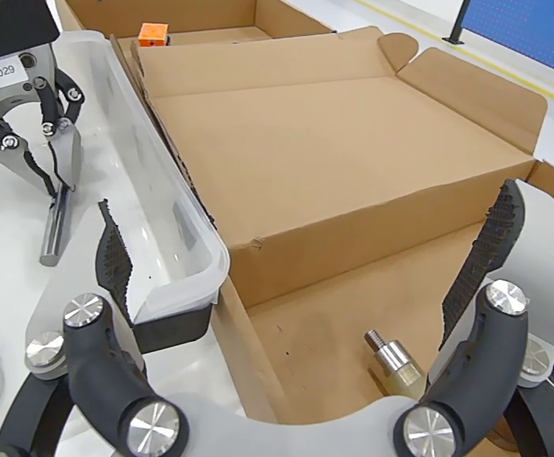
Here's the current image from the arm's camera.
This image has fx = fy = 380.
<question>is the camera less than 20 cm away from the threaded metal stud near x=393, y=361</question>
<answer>Nope</answer>
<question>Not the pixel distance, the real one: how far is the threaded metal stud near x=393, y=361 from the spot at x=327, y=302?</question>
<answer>That's roughly 6.2 cm.</answer>
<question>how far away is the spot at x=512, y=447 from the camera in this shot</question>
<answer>21.8 cm.</answer>
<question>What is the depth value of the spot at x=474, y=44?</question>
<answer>The spot at x=474, y=44 sits about 264.7 cm away.</answer>
